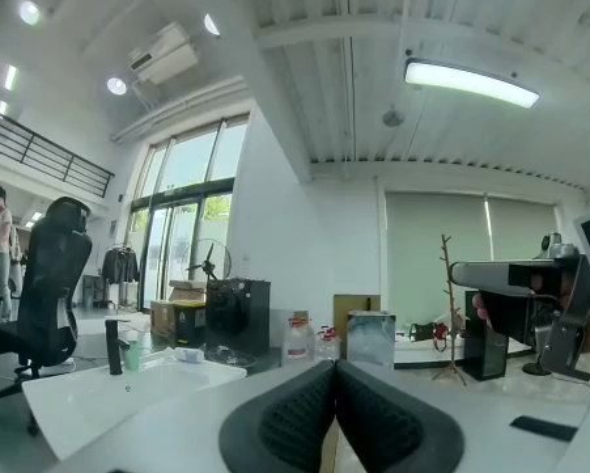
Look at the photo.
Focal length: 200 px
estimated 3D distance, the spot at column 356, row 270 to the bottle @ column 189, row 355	2.36 m
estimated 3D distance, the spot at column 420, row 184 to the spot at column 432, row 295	1.73 m
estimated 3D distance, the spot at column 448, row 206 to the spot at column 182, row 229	5.19 m
